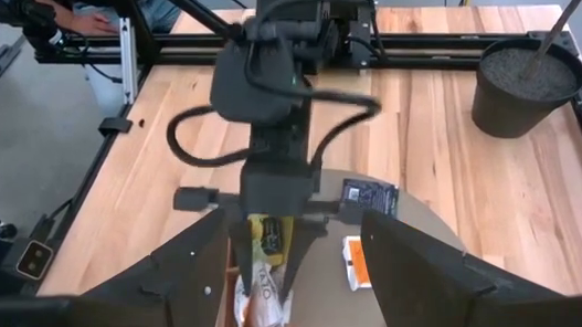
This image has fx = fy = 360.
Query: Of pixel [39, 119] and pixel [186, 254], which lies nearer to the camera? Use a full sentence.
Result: Checking pixel [39, 119] against pixel [186, 254], the one with less depth is pixel [186, 254].
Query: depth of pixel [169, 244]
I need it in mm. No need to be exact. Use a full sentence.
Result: The depth at pixel [169, 244] is 77 millimetres.
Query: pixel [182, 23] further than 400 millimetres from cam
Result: yes
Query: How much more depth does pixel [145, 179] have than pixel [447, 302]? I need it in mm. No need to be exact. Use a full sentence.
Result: Measured from the camera, pixel [145, 179] sits behind pixel [447, 302] by 483 millimetres.
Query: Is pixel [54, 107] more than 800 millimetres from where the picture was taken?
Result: yes
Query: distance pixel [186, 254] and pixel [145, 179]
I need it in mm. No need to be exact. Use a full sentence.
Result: Taking depth into account, pixel [186, 254] and pixel [145, 179] are 523 millimetres apart.
